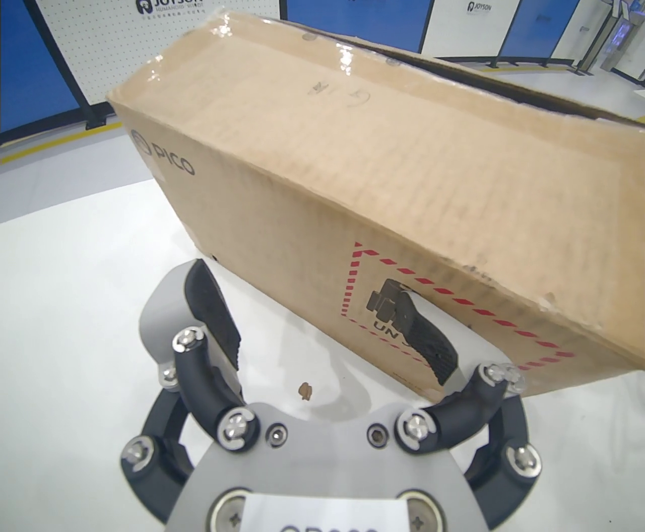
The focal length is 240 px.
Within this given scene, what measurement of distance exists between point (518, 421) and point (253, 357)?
198mm

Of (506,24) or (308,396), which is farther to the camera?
(506,24)

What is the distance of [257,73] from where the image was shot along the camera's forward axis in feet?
0.498

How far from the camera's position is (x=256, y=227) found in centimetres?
15.9

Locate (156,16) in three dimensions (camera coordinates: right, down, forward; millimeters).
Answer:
(-1100, -1583, 1360)

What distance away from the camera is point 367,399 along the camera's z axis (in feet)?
0.667

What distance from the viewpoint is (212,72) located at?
153mm

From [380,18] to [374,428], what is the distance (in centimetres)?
303.0

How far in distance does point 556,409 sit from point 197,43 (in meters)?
0.430

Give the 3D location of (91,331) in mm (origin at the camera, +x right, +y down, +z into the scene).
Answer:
(-230, 64, 220)

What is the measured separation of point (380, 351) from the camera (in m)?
0.190

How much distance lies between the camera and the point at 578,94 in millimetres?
2699

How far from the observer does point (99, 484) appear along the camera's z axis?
158 millimetres

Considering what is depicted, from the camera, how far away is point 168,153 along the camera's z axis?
152mm

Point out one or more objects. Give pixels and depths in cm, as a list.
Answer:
- small brown scrap (305, 389): 20.5 cm

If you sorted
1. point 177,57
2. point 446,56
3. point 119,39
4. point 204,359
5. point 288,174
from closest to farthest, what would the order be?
1. point 204,359
2. point 288,174
3. point 177,57
4. point 119,39
5. point 446,56

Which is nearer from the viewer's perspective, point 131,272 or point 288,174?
point 288,174

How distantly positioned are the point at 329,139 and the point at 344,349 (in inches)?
6.95
